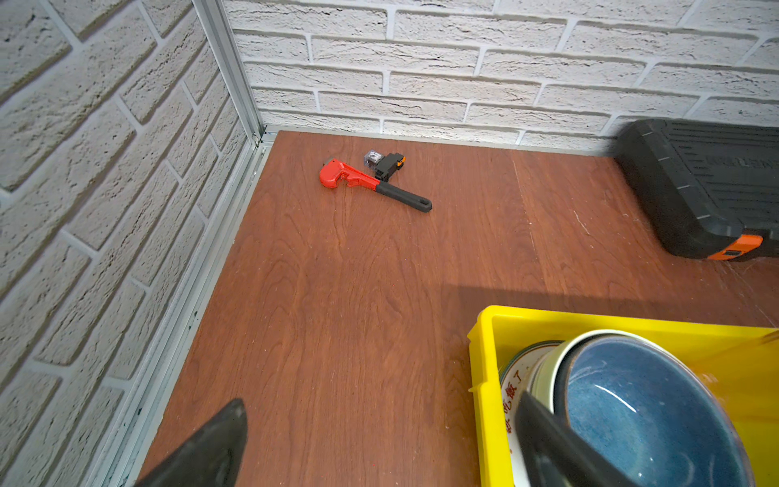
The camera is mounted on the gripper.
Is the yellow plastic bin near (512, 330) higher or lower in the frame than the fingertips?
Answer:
higher
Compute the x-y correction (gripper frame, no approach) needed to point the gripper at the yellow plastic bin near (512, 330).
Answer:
6.2 inches to the right; 5.3 inches down
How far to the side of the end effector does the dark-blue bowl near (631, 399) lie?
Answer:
9.8 inches to the right
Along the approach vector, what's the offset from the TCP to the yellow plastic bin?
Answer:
~7.4 inches
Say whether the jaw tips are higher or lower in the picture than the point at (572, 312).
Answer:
lower
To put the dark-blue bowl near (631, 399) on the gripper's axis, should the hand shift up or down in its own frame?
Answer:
down
